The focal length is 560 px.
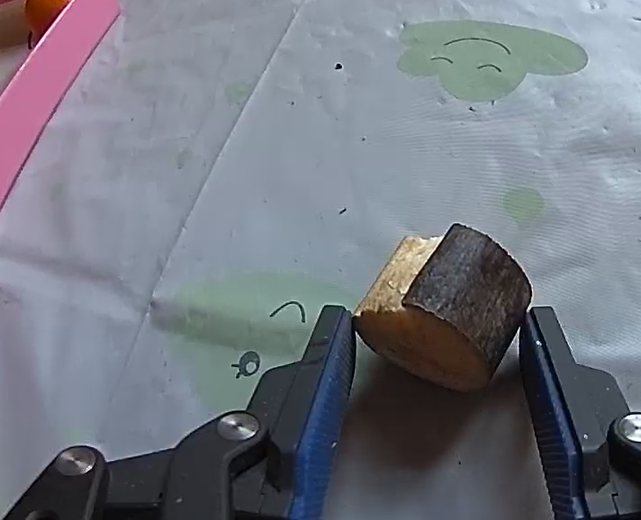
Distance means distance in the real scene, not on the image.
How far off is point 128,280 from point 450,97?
0.121 meters

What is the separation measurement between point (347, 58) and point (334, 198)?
2.63 inches

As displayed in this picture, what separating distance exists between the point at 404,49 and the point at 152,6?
0.153 meters

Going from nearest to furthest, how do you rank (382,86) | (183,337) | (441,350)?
(441,350) < (183,337) < (382,86)

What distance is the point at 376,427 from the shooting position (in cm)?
12.5

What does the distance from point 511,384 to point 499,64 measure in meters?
0.114

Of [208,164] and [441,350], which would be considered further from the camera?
[208,164]

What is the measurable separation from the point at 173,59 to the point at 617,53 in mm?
184

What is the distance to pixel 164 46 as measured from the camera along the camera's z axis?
0.239m

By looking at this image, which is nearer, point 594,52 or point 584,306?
point 584,306

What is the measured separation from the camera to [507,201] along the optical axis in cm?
14.8

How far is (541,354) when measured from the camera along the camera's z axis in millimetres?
97

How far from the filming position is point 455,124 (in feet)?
0.551

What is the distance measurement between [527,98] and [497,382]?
96 mm

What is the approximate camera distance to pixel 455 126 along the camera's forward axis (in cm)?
16.7

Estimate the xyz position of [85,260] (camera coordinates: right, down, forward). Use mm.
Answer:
(-82, 3, 180)

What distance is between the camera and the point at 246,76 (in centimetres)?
21.0

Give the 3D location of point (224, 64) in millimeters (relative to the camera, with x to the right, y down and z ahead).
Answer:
(-42, -79, 218)

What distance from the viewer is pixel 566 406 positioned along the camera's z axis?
81 mm

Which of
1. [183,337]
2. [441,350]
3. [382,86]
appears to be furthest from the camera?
[382,86]

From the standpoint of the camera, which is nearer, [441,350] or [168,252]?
[441,350]

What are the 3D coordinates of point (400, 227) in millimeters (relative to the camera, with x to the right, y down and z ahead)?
(22, -9, 153)

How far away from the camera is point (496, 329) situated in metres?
0.106
